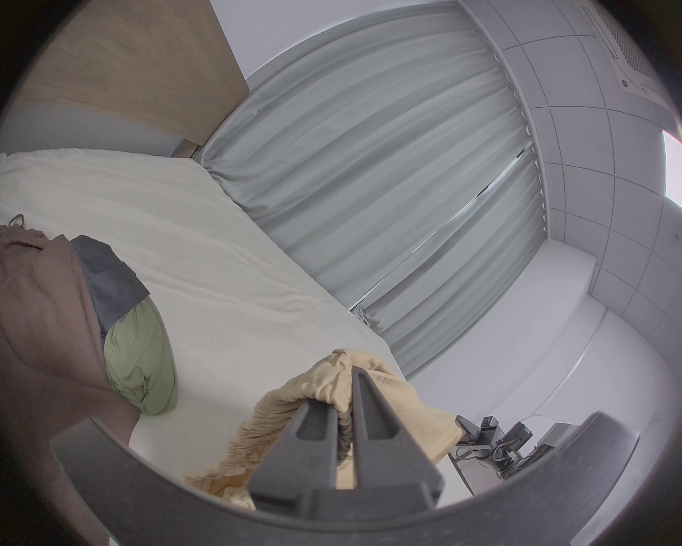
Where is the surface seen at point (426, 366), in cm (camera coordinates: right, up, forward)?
(100.7, -109.7, 191.9)

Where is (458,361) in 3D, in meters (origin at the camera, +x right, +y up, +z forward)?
(1.339, -1.004, 1.764)

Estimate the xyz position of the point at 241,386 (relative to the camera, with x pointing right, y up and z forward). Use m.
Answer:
(-0.178, -0.200, 0.271)

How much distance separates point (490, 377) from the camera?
1.508 metres

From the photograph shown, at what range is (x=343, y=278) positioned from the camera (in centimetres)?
129.2

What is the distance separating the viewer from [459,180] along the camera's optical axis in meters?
1.128

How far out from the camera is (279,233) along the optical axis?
3.450 feet

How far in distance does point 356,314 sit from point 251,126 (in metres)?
1.431

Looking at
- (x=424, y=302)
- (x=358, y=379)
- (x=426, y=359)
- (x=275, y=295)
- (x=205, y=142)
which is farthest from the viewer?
(x=426, y=359)

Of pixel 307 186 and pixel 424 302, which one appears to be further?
pixel 424 302

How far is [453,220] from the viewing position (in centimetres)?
126.8

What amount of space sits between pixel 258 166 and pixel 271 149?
12.0 centimetres

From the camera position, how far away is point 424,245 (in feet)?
4.274

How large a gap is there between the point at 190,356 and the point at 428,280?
59.80 inches

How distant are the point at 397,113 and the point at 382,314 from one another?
1415 mm

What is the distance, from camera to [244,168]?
844 millimetres

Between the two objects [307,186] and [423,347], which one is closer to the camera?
[307,186]

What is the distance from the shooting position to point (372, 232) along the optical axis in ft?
3.841

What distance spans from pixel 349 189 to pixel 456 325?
174.8cm

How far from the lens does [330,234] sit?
112.8 centimetres

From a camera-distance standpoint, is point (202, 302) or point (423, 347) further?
point (423, 347)

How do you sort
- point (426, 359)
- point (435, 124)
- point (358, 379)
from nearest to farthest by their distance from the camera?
point (358, 379)
point (435, 124)
point (426, 359)

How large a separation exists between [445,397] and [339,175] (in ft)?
7.839
